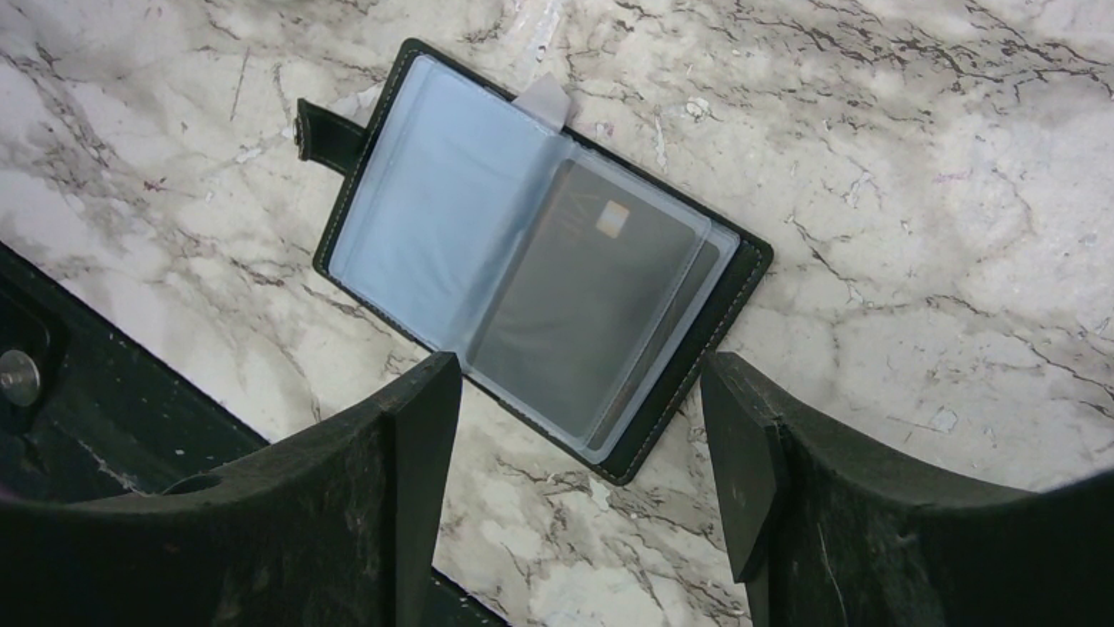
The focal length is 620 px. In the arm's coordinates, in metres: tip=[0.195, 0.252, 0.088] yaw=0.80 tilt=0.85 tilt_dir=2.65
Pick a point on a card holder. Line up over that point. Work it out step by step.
Card holder: pixel (527, 254)
Where the gripper would land: (646, 329)
Offset right in the picture ~ -0.043 m
Offset up in the picture ~ 0.025 m
Picture right, in the arm's axes = (cos(yaw), sin(yaw)) = (cos(0.80), sin(0.80)) = (0.697, 0.717)
Picture up, in the arm's axes = (-sin(yaw), cos(yaw)) = (-0.717, 0.697)
Move = offset right * picture right + offset up * picture up = -0.043 * (0.697, 0.717) + 0.025 * (-0.717, 0.697) = (-0.048, -0.013) m
New position = tip + move = (0.195, 0.252) + (-0.048, -0.013) = (0.147, 0.239) m
Distance to move = sqrt((-0.048)**2 + (-0.013)**2) = 0.050 m
Lined up before moving (within 0.02 m)? 0.050 >= 0.02, so no
